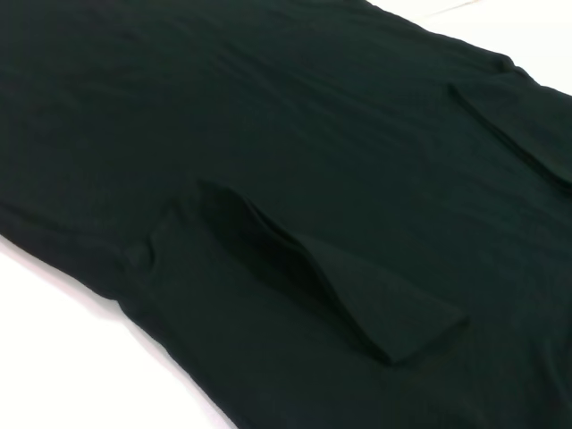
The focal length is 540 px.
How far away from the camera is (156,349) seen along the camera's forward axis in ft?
0.852

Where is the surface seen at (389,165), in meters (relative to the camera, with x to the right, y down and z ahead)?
(0.081, -0.038, 0.405)

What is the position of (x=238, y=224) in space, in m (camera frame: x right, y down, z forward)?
(-0.025, 0.004, 0.327)

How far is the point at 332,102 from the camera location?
469 millimetres

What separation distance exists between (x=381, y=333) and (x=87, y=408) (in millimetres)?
142

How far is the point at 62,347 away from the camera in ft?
0.835

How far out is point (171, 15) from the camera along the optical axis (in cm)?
56.6

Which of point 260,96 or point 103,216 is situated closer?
point 103,216

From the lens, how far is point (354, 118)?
0.453m

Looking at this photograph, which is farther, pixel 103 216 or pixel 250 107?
pixel 250 107

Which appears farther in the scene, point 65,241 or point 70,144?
point 70,144

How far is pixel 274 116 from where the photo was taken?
44.0 centimetres

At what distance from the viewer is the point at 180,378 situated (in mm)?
250

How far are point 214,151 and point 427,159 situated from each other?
0.162 metres

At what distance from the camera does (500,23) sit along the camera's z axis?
0.675m

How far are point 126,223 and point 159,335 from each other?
0.082 metres

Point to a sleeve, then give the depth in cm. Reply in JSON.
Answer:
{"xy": [358, 286], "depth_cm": 29.8}

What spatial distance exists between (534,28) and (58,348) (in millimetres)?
663
